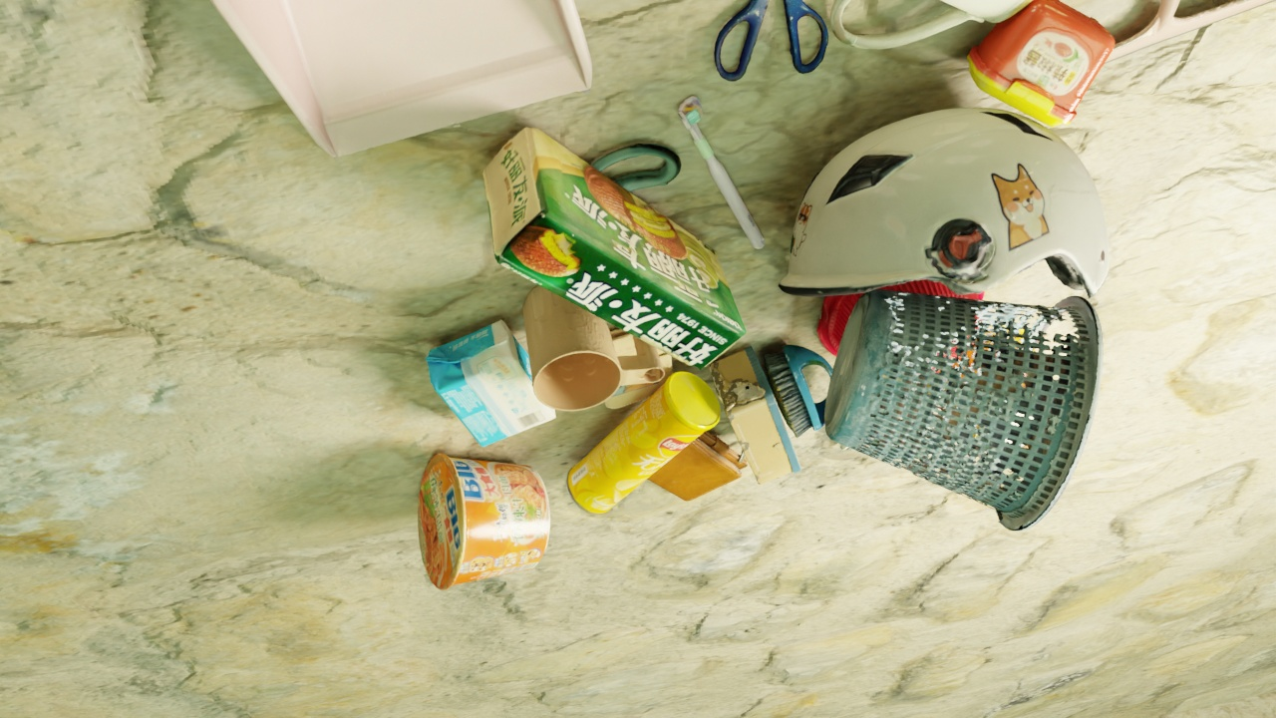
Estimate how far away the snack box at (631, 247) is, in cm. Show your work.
Opposite edges: (483, 171), (738, 339)
Real span across the line of sight ~ 25.8 cm
Apparent span = sqrt((738 - 483)**2 + (339 - 171)**2) = 305 px
Focal length ~ 910 px
Distance from the camera = focal length * real span / apparent span = 910 * 25.8 / 305 = 77.0 cm
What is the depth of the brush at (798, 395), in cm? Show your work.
Opposite edges: (796, 345), (797, 436)
Real span across the line of sight ~ 10.4 cm
Apparent span = sqrt((797 - 796)**2 + (436 - 345)**2) = 91 px
Distance from the camera = focal length * real span / apparent span = 910 * 10.4 / 91 = 104.0 cm
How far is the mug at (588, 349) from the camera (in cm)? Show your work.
Opposite edges: (526, 297), (669, 373)
Real span across the line of sight ~ 15.6 cm
Apparent span = sqrt((669 - 526)**2 + (373 - 297)**2) = 162 px
Distance from the camera = focal length * real span / apparent span = 910 * 15.6 / 162 = 87.6 cm
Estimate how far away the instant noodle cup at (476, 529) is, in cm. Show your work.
Opposite edges: (446, 454), (446, 589)
Real span across the line of sight ~ 15.4 cm
Apparent span = 589 - 454 = 135 px
Distance from the camera = focal length * real span / apparent span = 910 * 15.4 / 135 = 103.8 cm
